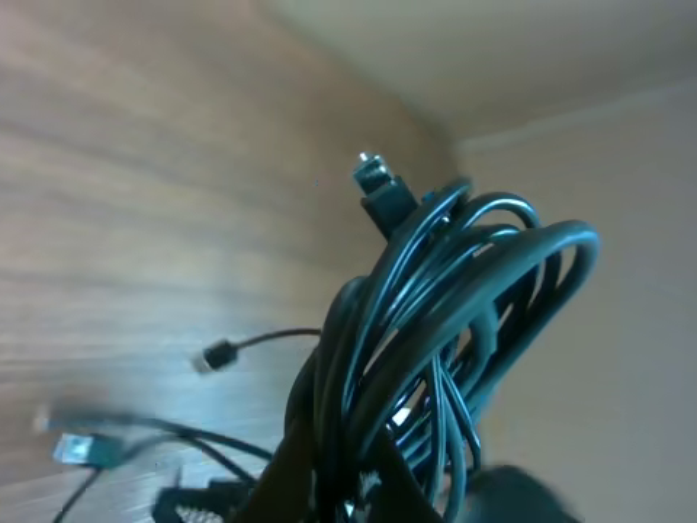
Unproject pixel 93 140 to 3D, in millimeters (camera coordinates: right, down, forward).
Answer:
(-201, -96, 366)

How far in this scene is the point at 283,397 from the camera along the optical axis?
0.494 metres

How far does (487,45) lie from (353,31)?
0.192 metres

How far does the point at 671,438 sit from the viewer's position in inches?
27.55

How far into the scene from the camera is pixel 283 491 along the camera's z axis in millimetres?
61

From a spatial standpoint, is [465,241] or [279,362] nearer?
[465,241]

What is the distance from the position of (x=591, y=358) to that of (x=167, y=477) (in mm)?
674

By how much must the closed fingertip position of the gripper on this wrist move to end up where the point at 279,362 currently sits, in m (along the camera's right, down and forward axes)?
(-0.070, 0.072, 0.399)

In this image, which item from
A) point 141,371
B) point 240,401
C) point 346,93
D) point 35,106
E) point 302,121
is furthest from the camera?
point 346,93

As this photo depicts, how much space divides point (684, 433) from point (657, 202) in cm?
35.1

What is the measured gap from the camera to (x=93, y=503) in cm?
33.4

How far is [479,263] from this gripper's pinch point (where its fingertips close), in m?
0.044

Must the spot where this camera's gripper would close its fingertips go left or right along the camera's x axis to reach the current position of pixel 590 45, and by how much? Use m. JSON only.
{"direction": "right", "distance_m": 0.343}

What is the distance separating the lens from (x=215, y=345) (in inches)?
17.09

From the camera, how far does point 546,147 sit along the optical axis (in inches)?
34.03

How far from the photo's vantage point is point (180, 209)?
1.382 feet

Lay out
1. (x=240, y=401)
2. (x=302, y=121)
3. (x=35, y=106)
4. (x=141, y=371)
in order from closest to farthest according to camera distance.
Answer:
(x=35, y=106)
(x=141, y=371)
(x=240, y=401)
(x=302, y=121)

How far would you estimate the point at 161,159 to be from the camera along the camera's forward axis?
1.354 feet

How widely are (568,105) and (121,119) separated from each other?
2.437ft

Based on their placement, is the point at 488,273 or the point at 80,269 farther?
the point at 80,269

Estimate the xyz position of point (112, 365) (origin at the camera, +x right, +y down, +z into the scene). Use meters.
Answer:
(-0.181, 0.080, 0.357)

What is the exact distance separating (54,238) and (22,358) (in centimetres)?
8.5

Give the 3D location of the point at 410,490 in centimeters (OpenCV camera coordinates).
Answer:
(0.8, 3.0, 6.2)

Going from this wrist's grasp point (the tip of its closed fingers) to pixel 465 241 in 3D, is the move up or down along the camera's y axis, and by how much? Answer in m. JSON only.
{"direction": "up", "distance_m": 0.038}

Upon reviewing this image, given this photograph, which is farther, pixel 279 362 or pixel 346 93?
pixel 346 93

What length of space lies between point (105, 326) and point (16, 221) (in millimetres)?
96

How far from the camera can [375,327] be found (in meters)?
0.091
